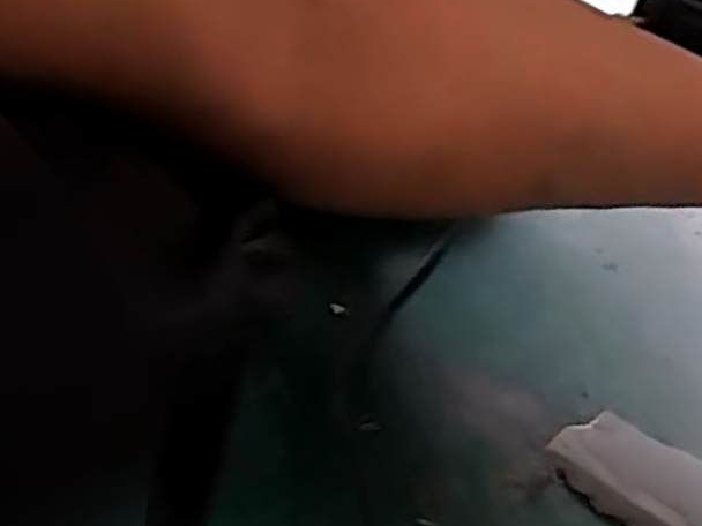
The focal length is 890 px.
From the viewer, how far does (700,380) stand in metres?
0.582

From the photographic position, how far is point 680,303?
0.623 meters

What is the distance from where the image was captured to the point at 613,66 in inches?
12.94

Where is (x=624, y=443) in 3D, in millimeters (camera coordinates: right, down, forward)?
(164, 109, 539)

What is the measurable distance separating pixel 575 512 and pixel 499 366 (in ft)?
0.363

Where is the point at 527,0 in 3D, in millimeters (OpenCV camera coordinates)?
(61, -91, 314)

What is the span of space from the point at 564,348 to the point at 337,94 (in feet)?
1.256

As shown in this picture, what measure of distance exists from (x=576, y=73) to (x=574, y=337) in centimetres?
32.2

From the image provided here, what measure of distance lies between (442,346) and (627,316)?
13.2cm

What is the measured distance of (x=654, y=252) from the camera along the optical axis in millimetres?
655

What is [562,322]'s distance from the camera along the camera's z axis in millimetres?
615

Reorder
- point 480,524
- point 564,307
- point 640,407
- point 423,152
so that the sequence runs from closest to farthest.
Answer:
point 423,152, point 480,524, point 640,407, point 564,307

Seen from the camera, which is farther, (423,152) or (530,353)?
(530,353)

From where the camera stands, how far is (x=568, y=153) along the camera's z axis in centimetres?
31.4

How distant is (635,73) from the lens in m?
0.335

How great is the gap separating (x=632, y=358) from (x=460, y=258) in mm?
137

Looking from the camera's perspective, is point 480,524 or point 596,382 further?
point 596,382

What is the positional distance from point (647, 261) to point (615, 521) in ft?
0.701

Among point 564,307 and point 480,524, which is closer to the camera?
point 480,524

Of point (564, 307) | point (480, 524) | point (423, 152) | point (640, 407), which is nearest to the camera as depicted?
point (423, 152)

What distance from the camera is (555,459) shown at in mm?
536

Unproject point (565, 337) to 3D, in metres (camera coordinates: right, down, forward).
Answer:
(0.145, 0.051, 0.606)

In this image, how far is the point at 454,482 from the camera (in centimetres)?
52.3
